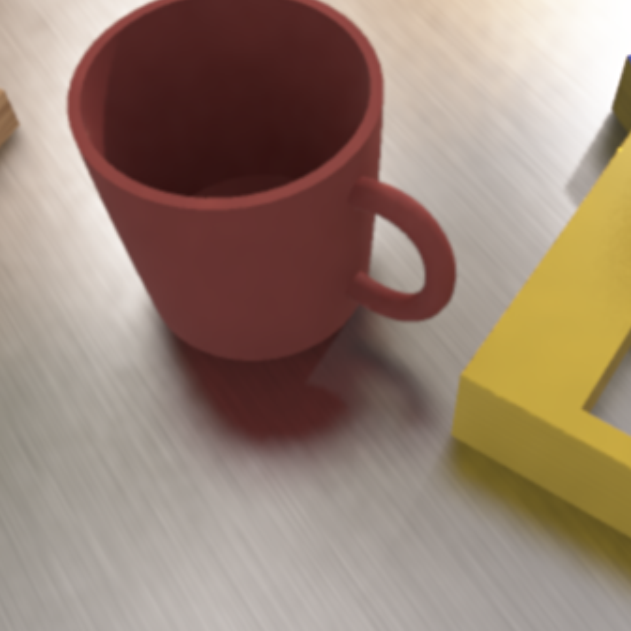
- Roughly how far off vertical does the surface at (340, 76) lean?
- ~2 deg
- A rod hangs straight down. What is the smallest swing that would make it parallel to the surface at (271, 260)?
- ~3 deg
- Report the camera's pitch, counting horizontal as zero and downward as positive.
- ~56 deg
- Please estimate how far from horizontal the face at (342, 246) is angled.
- ~87 deg
